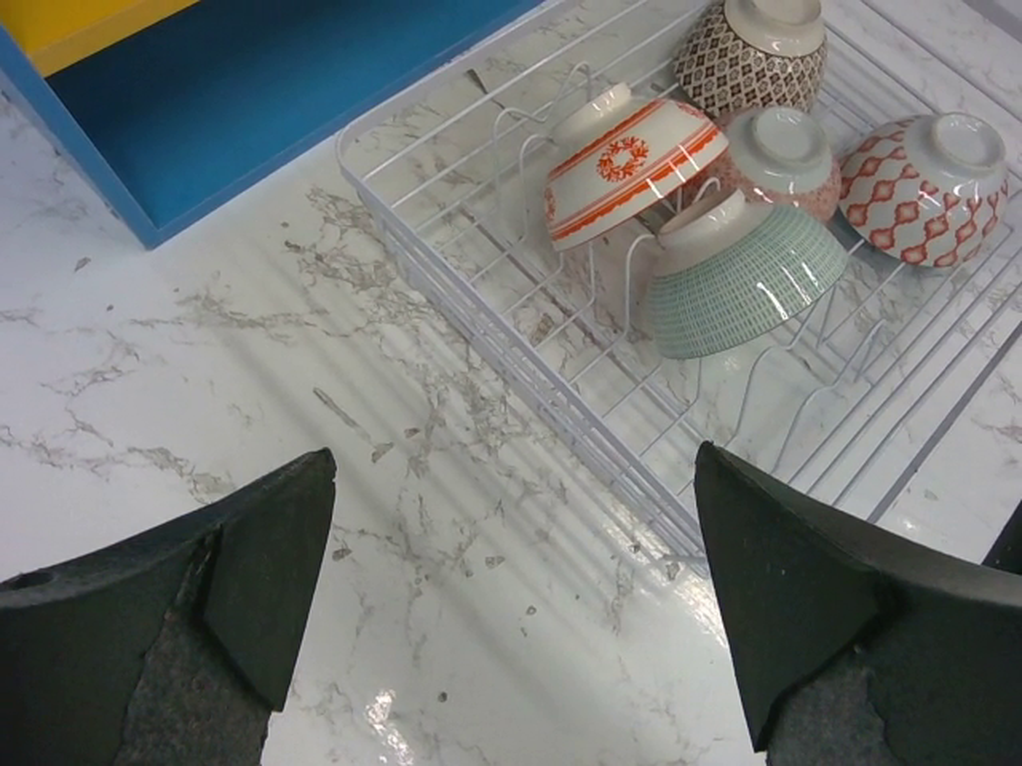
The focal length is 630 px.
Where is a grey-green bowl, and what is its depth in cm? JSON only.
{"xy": [748, 280], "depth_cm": 30.0}
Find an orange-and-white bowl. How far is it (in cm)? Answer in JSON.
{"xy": [628, 168], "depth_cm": 31.3}
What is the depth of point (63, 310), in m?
0.379
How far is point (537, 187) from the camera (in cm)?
44.8
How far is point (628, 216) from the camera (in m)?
0.317
